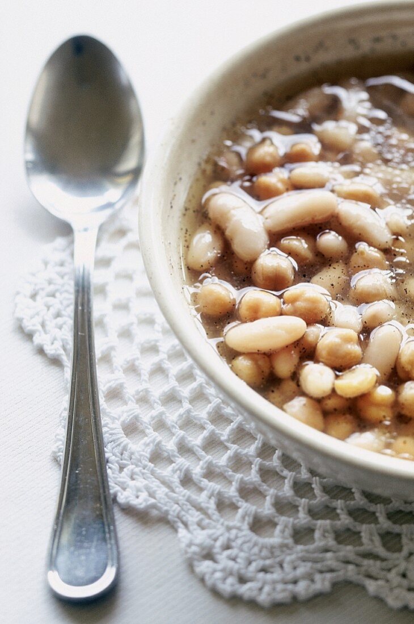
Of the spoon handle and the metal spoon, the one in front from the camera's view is the spoon handle.
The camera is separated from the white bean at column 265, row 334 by 30.5 centimetres.
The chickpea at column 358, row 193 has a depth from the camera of 33.6 centimetres.
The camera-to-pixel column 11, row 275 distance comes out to 35.8 centimetres.
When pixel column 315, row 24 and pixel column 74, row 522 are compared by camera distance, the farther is pixel column 315, row 24.
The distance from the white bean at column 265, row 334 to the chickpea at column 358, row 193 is 6.1 centimetres.
